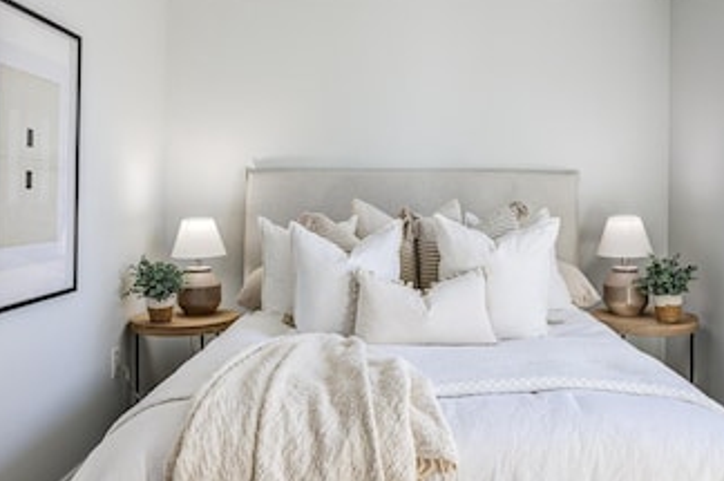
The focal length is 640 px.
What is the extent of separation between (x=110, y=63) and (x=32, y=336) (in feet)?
4.23

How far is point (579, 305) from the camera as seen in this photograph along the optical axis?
3.14 meters

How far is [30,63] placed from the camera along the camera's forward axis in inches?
90.1

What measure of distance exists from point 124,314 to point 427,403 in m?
2.15

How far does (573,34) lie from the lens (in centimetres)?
354

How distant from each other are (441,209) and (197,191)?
1.39 m

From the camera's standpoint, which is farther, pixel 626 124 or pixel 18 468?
pixel 626 124

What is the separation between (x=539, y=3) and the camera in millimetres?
3527

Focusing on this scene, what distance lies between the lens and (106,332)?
3058mm

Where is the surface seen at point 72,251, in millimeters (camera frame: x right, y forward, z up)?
(-1158, 2640, -39)

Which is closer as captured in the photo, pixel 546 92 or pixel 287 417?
pixel 287 417

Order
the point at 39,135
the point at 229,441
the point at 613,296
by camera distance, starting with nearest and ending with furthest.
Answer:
the point at 229,441 → the point at 39,135 → the point at 613,296

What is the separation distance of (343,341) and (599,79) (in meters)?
2.45

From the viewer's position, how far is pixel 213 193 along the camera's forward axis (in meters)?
3.68

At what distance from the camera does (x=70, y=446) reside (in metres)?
2.76

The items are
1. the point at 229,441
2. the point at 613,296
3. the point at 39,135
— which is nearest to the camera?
the point at 229,441

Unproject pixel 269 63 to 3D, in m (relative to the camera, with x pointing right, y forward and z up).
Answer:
(-0.52, 3.62, 1.01)

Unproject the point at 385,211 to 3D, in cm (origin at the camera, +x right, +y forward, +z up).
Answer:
(14, 353, 17)

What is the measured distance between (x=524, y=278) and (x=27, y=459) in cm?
196

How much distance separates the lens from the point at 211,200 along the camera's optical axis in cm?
369

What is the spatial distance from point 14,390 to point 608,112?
3.15 m

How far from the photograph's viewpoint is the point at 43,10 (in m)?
2.42

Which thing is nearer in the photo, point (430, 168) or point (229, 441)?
point (229, 441)
